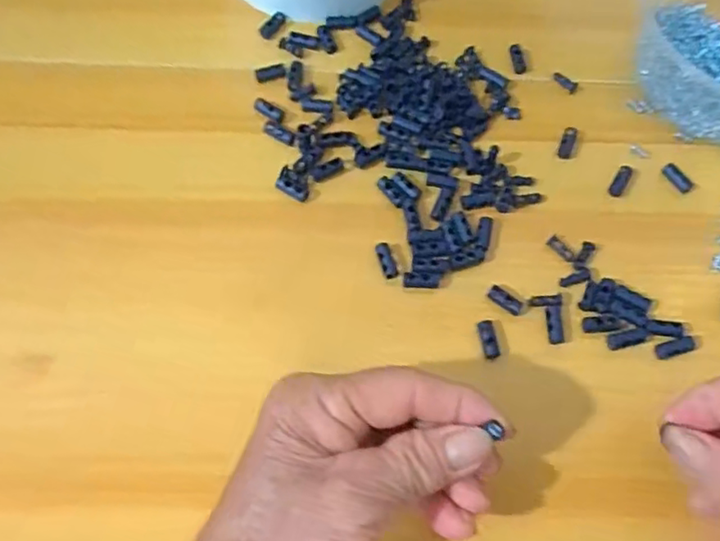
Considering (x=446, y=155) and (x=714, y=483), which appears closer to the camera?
(x=714, y=483)

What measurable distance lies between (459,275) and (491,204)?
46 mm

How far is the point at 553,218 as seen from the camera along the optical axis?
0.33 m

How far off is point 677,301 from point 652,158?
0.09m

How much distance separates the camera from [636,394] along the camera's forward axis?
11.33 inches

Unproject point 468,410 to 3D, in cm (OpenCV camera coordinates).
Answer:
(4.1, 5.3, 22.7)

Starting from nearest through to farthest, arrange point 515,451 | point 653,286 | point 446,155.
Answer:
point 515,451
point 653,286
point 446,155

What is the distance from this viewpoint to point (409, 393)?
0.734ft

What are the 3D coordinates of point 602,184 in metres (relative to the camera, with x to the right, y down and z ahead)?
(0.135, -0.048, 0.335)

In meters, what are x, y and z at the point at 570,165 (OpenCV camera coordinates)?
(0.119, -0.059, 0.341)

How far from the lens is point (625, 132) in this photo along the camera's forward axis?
35.3 cm

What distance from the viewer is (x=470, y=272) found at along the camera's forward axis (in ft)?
1.02

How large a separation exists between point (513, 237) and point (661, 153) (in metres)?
0.11

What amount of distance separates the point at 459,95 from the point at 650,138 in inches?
4.47

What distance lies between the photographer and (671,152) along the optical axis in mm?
345

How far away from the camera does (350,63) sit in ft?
1.21

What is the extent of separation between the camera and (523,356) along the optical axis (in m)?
0.29

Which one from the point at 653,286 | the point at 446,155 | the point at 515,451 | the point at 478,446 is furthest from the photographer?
the point at 446,155

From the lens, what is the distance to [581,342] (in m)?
0.30

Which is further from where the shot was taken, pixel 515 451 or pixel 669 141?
pixel 669 141

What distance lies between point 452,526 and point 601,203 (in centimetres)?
19.3

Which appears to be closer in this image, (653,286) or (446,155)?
(653,286)

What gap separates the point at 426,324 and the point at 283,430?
114mm
